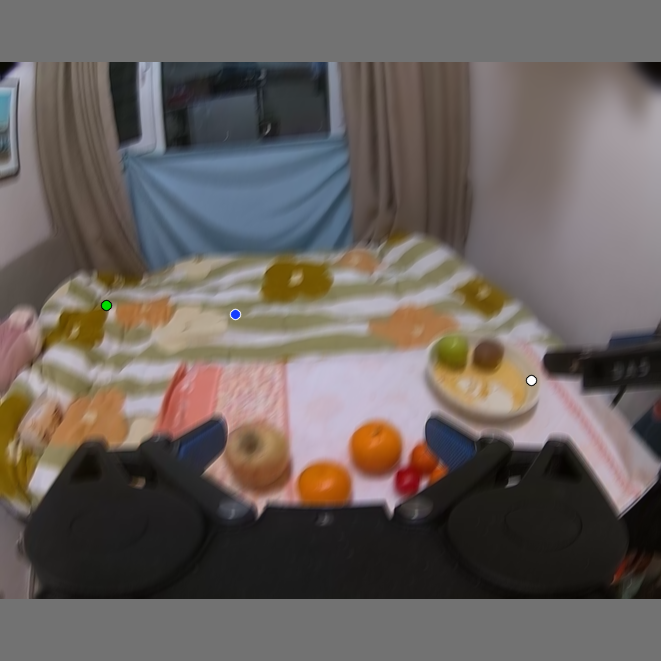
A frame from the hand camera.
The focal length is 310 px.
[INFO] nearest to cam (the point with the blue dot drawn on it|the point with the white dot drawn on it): the point with the white dot drawn on it
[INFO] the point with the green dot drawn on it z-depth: 0.92m
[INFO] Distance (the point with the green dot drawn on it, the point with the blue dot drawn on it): 0.53m
